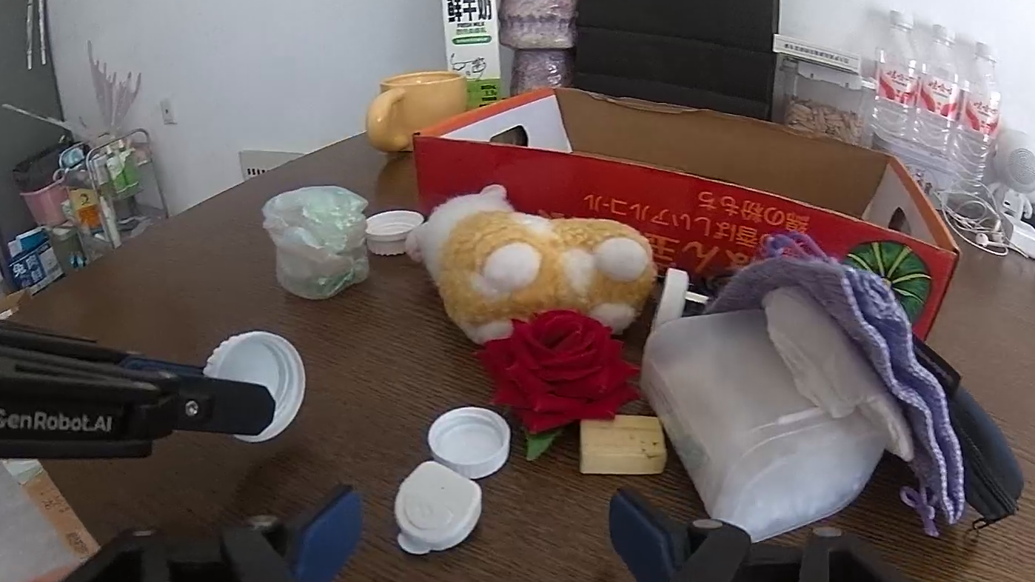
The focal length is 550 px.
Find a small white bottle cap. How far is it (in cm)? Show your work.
Position in the image: (438, 504)
Edges: (412, 553), (456, 473)
Apparent span = √((456 - 412)² + (553 - 473)²) = 91 px
Real span ≈ 3.1 cm
Distance = focal length × real span / apparent span = 550 × 3.1 / 91 = 18.7 cm
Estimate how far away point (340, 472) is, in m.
0.203
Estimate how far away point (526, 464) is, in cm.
20.3
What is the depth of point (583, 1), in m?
0.584
